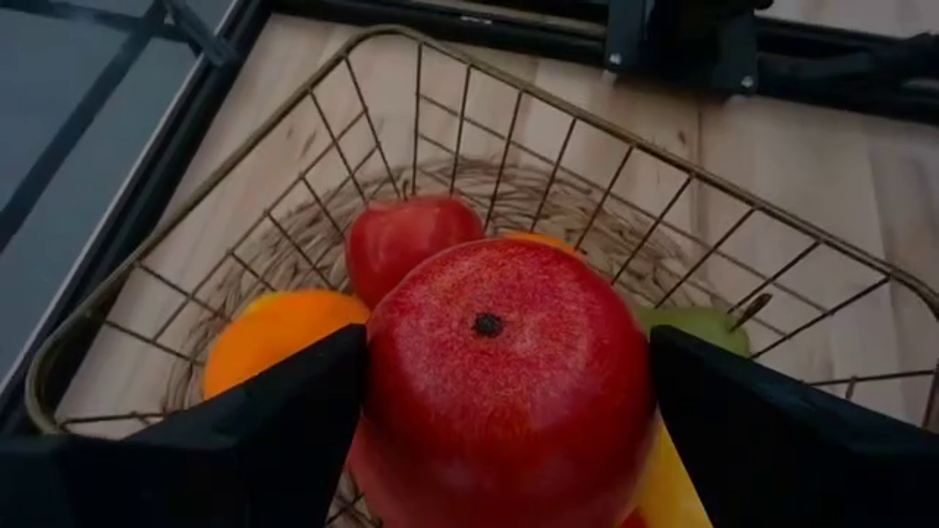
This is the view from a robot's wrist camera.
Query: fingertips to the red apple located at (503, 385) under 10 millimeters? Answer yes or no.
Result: No.
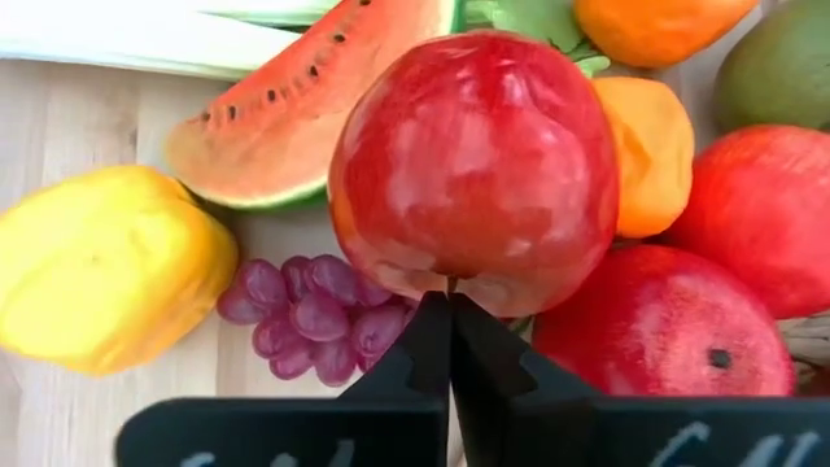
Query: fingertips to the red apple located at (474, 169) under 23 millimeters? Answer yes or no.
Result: No.
